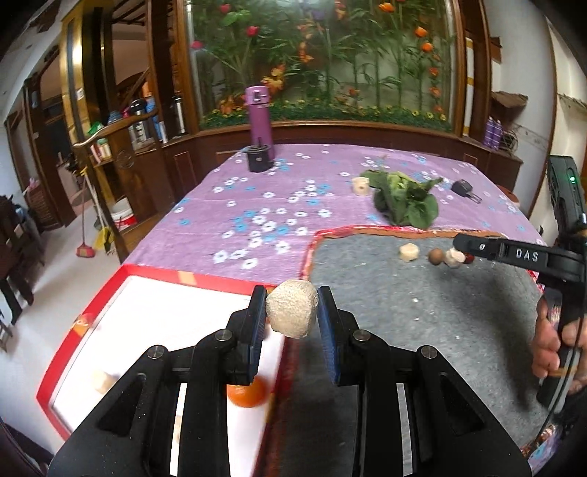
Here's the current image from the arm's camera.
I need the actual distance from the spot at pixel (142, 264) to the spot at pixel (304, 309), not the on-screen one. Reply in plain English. Somewhere around 31.6 cm.
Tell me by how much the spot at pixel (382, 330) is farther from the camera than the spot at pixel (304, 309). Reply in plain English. 9.8 cm.
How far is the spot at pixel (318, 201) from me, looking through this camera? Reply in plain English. Estimated at 42.7 cm.
